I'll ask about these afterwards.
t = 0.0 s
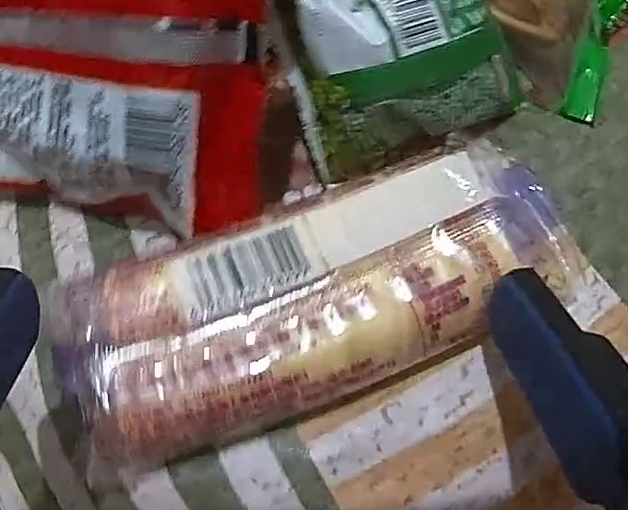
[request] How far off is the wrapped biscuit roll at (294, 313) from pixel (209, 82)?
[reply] approximately 0.055 metres
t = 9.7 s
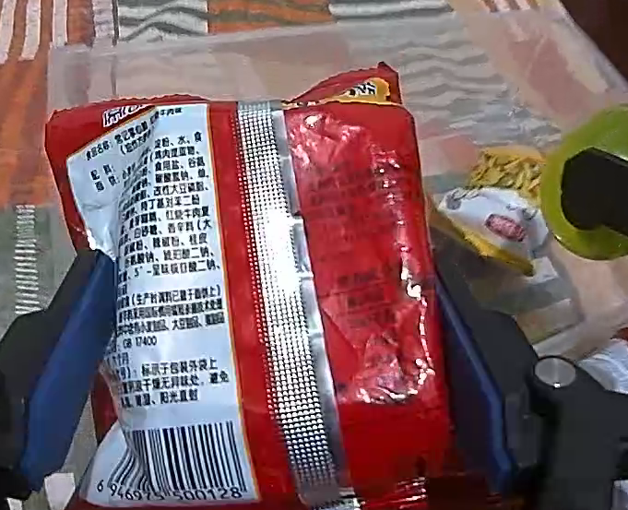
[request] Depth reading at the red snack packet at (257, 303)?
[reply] approximately 0.103 metres
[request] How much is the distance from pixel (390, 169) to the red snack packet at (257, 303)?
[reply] approximately 0.038 metres
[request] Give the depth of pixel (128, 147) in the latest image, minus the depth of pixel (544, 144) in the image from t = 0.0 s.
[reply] -0.037 metres
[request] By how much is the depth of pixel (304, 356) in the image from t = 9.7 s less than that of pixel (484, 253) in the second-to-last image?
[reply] 0.021 metres
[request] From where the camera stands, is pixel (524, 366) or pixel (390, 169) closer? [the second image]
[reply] pixel (524, 366)
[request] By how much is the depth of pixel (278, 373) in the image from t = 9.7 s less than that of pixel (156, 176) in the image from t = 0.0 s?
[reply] 0.033 metres
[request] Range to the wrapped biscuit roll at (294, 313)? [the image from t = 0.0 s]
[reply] approximately 0.115 metres
